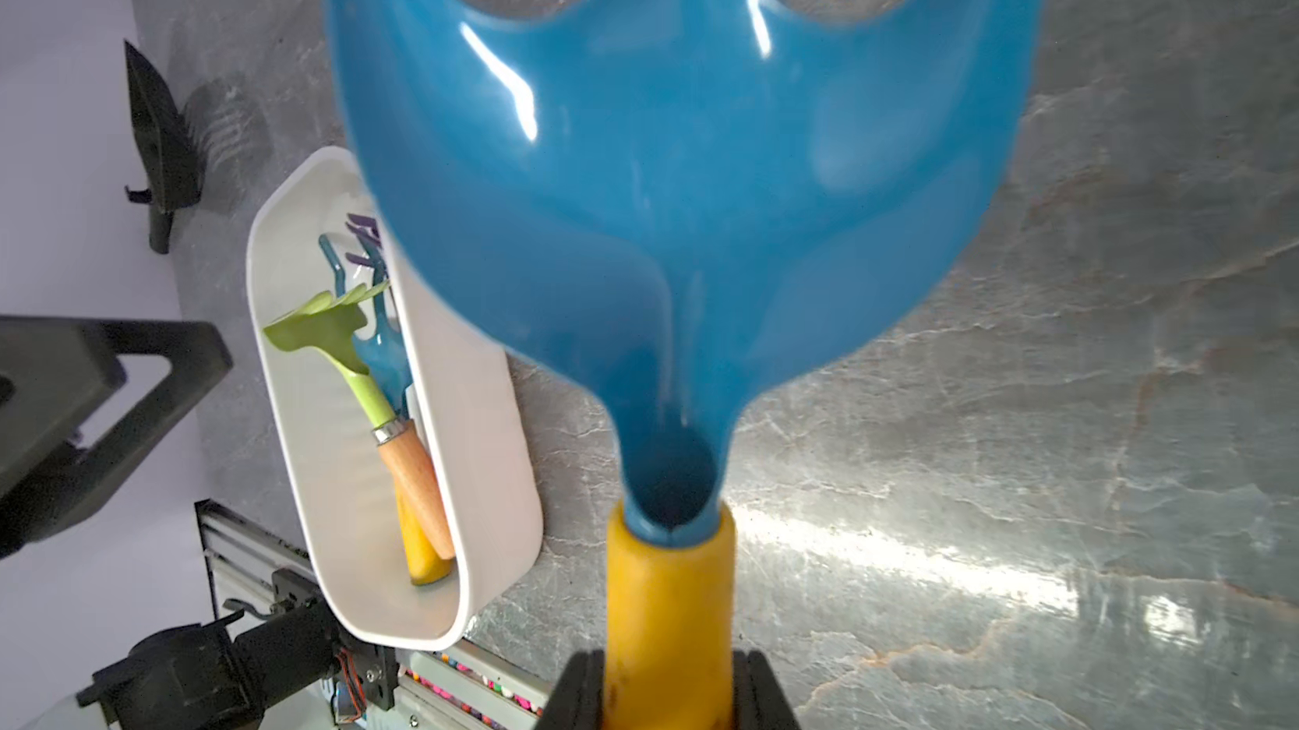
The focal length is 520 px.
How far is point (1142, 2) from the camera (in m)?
0.15
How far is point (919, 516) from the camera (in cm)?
19.6
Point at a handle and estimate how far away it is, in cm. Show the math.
Location: (668, 672)
Edge pixels: (603, 685), (731, 686)
Size in the image = √((731 − 603)² + (686 − 685)²) = 128 px
Physical size ≈ 1.7 cm
Depth = focal length × physical size ÷ size in the image = 520 × 1.7 ÷ 128 = 6.9 cm
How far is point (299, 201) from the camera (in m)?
0.30
